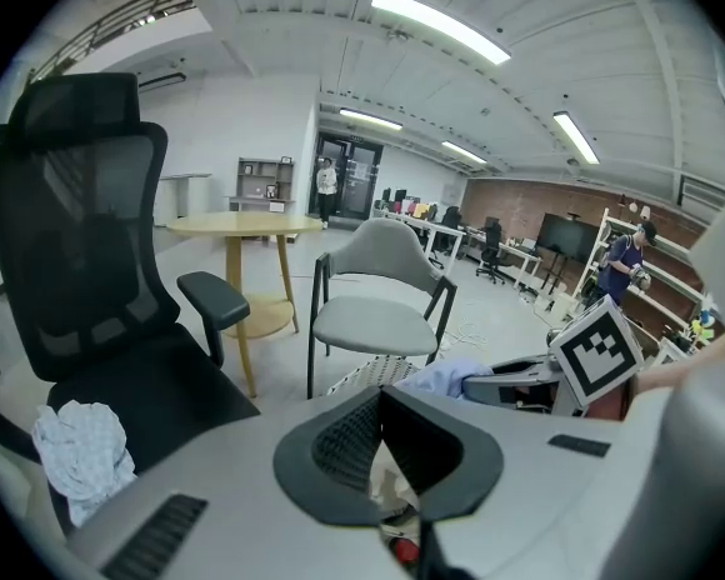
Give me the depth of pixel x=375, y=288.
Approximately 1.990 m.
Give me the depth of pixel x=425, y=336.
Approximately 0.637 m.
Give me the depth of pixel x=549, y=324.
Approximately 1.912 m.
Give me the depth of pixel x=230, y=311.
Approximately 0.275 m.
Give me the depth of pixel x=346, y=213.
Approximately 4.978 m.
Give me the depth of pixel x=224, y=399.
Approximately 0.297 m.
